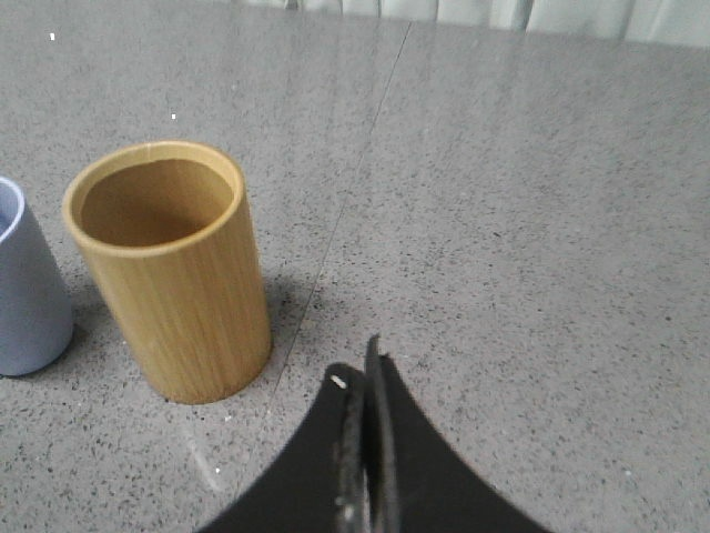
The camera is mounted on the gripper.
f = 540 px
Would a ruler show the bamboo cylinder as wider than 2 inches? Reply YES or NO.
YES
